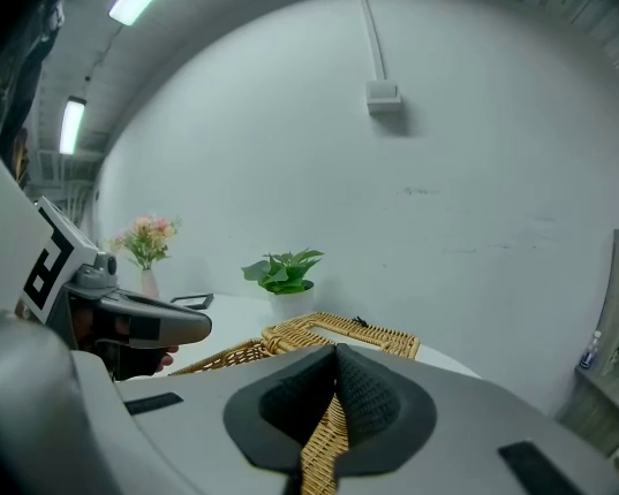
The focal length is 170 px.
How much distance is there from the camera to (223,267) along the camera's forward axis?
63.5 cm

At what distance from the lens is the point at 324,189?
46.8 centimetres

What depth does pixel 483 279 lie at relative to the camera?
0.317 meters

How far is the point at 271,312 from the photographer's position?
0.484m

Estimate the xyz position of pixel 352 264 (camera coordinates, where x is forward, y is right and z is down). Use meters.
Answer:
(0.452, 0.113, 0.044)

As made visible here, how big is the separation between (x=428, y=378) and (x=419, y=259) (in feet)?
1.319

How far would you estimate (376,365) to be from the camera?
0.072 metres

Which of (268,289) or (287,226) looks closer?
(268,289)

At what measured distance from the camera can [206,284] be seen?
26.82 inches

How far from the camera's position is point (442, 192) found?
0.352 m

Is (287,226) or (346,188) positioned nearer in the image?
(346,188)

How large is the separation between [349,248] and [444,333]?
1.191 feet

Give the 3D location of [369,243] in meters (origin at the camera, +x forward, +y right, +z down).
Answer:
(0.432, 0.154, -0.011)

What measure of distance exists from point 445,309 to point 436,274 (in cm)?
10.3

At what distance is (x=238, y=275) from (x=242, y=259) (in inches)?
2.58

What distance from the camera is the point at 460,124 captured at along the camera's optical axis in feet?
1.020

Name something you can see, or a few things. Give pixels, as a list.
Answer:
- wicker wall [322, 458]

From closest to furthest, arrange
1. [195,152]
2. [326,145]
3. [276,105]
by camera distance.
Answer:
[326,145] → [276,105] → [195,152]
